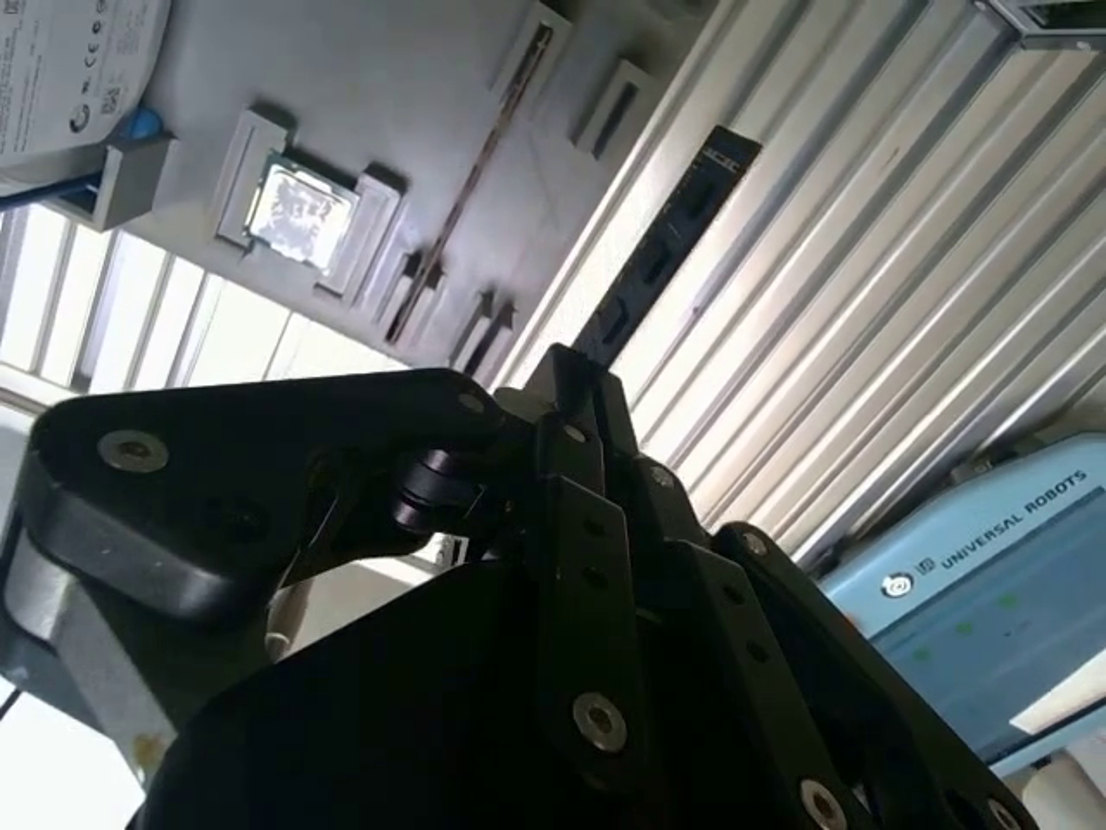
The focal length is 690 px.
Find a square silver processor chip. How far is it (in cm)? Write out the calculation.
Location: (301, 215)
Edge pixels: (255, 194), (344, 233)
Apparent span = √((344 - 255)² + (233 - 194)²) = 97 px
Actual span ≈ 3.7 cm
Distance from the camera = focal length × actual span / apparent span = 690 × 3.7 / 97 = 26.3 cm
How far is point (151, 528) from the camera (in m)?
0.065
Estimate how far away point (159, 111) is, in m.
0.261
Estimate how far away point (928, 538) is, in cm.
34.9
